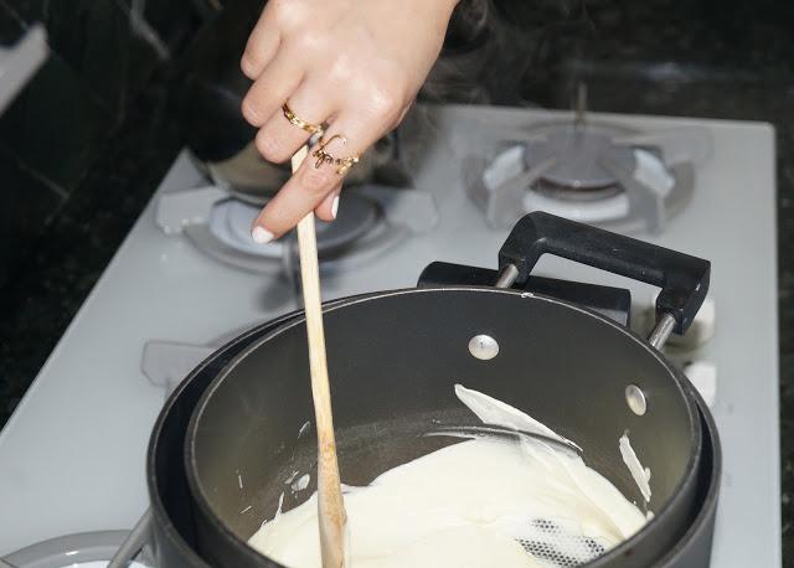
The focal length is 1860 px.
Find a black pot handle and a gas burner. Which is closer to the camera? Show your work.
Black pot handle: at (611, 258), depth ≈ 88.2 cm
Gas burner: at (335, 241), depth ≈ 118.5 cm
Compare the depths: 88.2 < 118.5
Closer: black pot handle
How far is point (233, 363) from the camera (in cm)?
81.1
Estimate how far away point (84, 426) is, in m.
1.058
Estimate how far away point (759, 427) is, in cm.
102.9
